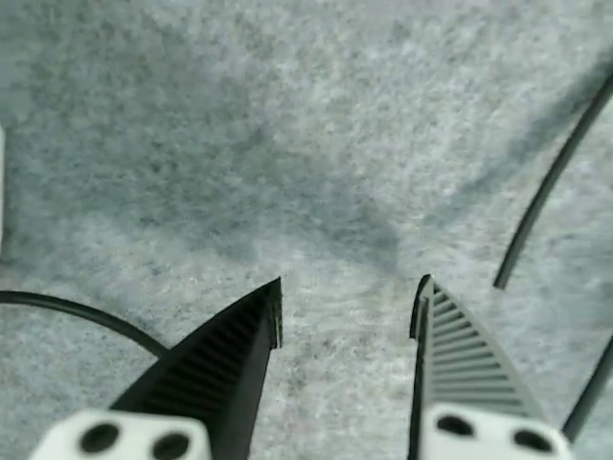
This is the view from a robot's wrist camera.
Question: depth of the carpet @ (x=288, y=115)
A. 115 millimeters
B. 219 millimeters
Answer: A.

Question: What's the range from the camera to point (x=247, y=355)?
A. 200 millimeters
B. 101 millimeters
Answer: B.

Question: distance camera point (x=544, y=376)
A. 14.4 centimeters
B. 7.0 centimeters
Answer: A.

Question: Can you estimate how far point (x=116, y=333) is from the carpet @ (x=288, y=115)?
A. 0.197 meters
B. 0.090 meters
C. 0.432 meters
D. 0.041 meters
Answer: B.

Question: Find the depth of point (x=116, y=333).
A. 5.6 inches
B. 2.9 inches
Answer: A.

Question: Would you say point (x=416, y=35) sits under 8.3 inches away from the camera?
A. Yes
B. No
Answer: A.

